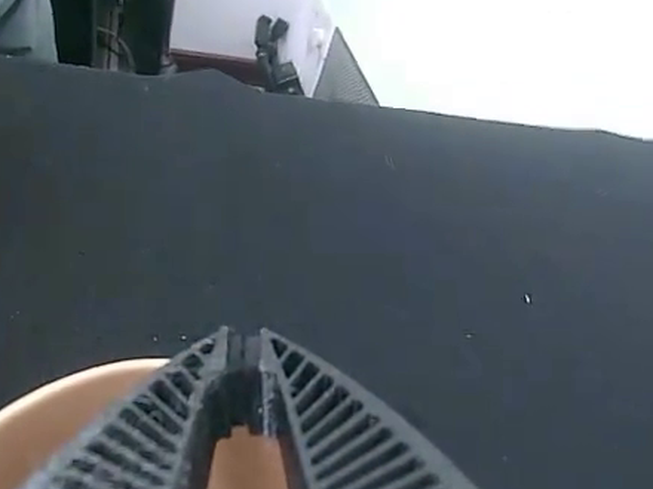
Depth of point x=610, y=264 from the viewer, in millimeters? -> The camera is 328 millimeters from point x=610, y=264.
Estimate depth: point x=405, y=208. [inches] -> It's about 12.7 inches away.
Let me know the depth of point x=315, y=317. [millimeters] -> Point x=315, y=317 sits about 262 millimeters away.
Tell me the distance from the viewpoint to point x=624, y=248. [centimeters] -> Depth: 33.9 centimeters.
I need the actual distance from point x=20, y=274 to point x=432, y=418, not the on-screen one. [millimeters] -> Around 159 millimeters, point to point.
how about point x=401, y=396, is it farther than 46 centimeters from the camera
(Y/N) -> N
